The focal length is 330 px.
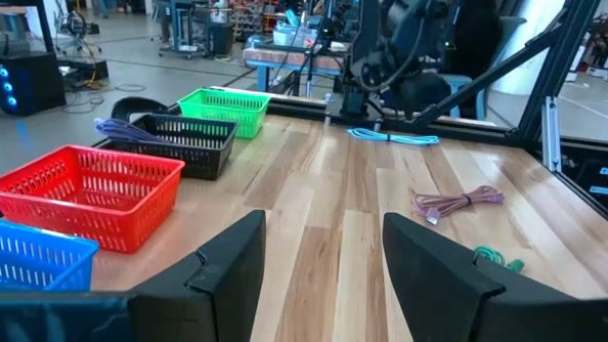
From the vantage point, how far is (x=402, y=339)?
0.863ft

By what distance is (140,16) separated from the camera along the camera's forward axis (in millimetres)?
5428

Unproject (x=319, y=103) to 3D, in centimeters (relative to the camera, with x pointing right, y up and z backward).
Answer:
(3.8, 16.2, -80.8)

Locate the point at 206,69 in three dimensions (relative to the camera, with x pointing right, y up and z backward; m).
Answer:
(-1.418, 1.474, -4.785)

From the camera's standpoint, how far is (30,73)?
2866 mm

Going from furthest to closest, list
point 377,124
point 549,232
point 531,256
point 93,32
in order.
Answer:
point 93,32
point 377,124
point 549,232
point 531,256

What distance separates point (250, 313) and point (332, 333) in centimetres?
20.5

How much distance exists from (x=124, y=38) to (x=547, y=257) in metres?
6.037

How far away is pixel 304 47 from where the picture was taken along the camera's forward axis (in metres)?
1.840

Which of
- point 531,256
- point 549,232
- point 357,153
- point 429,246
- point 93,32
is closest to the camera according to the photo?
point 429,246

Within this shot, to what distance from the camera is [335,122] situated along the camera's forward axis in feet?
2.413

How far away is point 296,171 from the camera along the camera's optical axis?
51.5 cm

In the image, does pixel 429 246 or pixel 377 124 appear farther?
pixel 377 124

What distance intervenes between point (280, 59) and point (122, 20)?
4821mm

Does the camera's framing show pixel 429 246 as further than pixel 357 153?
No

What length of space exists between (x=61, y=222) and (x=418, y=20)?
48.2 centimetres

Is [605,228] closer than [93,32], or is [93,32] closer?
[605,228]

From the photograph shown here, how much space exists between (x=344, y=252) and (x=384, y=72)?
30.3 cm

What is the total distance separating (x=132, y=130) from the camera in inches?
17.08

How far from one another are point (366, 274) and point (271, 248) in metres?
0.100

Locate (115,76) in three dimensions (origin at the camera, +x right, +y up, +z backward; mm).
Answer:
(-2346, 1175, -4059)

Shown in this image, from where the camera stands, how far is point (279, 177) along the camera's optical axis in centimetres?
48.8

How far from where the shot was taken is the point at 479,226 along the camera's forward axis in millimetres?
421
